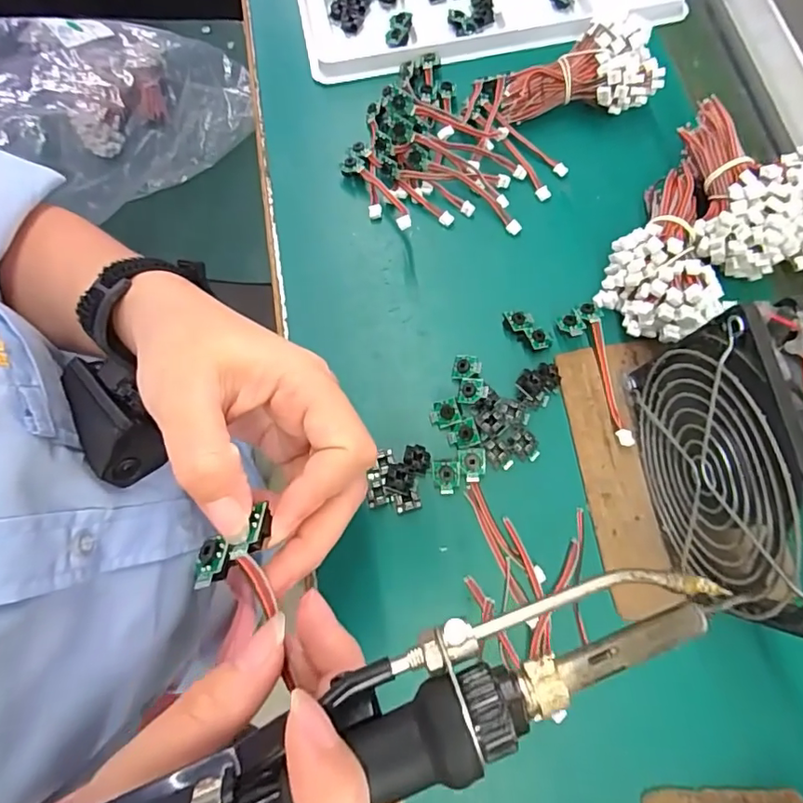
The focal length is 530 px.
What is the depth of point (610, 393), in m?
0.304
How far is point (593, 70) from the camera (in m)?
0.337
